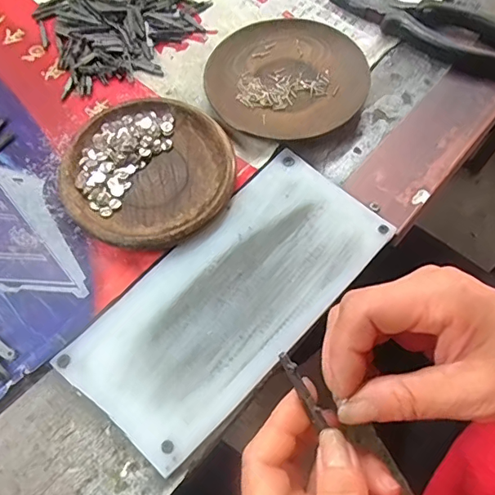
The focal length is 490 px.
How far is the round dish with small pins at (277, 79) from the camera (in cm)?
36.2
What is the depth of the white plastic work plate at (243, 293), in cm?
29.4
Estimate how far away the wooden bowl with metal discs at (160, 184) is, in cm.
32.4
